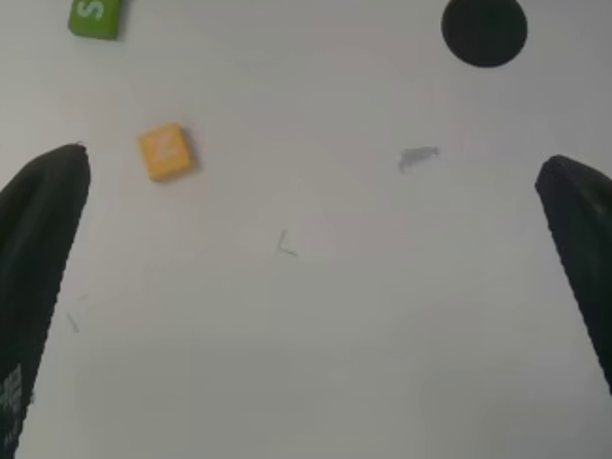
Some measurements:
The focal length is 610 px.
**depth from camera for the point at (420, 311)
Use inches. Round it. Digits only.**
16

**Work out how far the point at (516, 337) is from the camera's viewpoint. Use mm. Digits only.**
407

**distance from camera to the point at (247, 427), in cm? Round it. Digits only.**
39

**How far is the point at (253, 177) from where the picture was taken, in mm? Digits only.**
406

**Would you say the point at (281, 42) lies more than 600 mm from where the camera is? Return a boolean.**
False

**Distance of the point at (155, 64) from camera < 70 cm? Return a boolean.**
True

